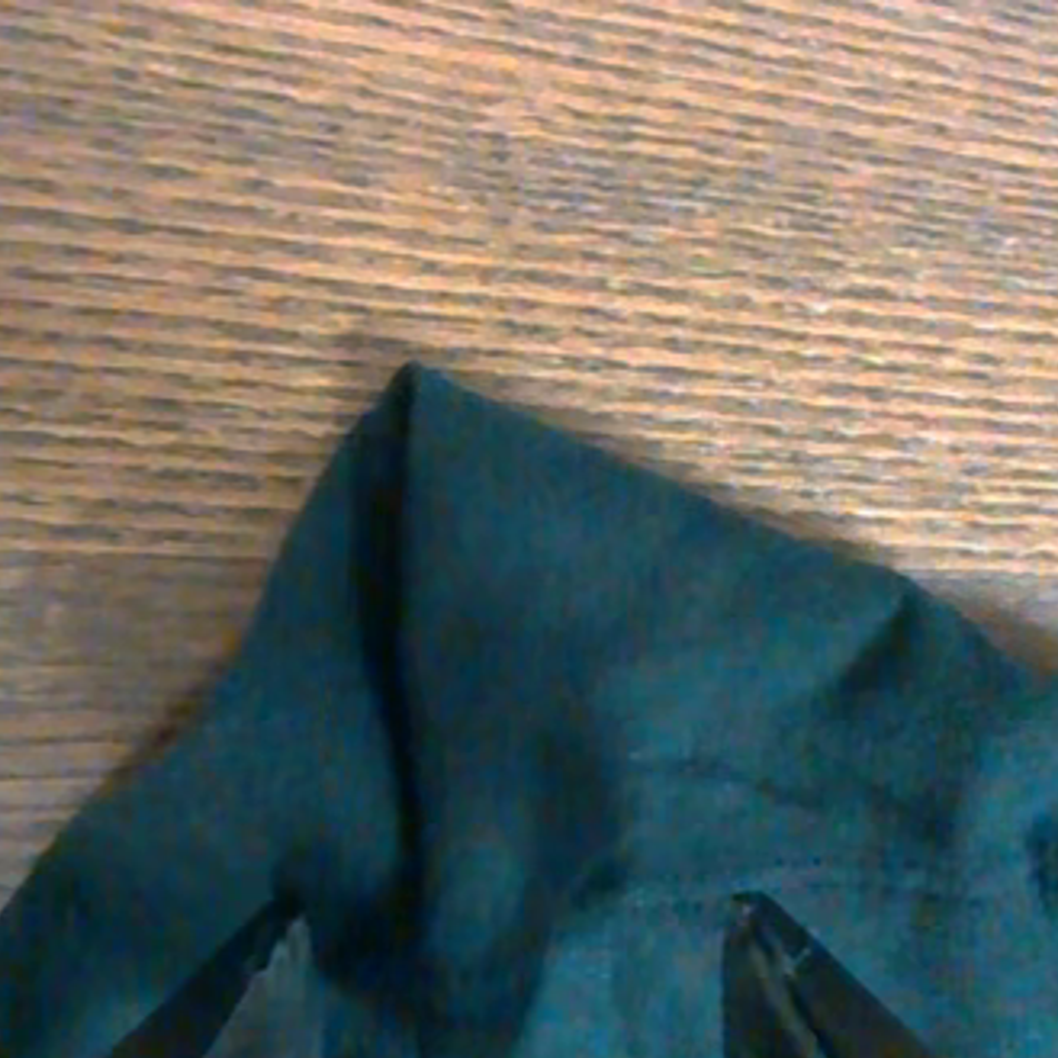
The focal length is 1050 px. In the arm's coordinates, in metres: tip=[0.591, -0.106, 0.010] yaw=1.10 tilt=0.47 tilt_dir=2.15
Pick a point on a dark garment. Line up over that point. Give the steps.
Dark garment: pixel (583, 712)
Going straight down, the gripper lands at: (498, 919)
Gap right in the picture ≈ 0.009 m
Gap up in the picture ≈ 0.020 m
Picture right, in the arm's axes = (cos(yaw), sin(yaw)) = (cos(1.10), sin(1.10)) = (0.454, 0.891)
Picture up, in the arm's axes = (-sin(yaw), cos(yaw)) = (-0.891, 0.454)
Move = gap right × picture right + gap up × picture up = 0.009 × (0.454, 0.891) + 0.020 × (-0.891, 0.454) = (-0.014, 0.017) m
Goal = tip + move = (0.591, -0.106) + (-0.014, 0.017) = (0.577, -0.089) m
Distance to move = √((-0.014)² + 0.017²) = 0.022 m
Lined up to begin with (within 0.02 m)? 0.022 ≥ 0.02, so no
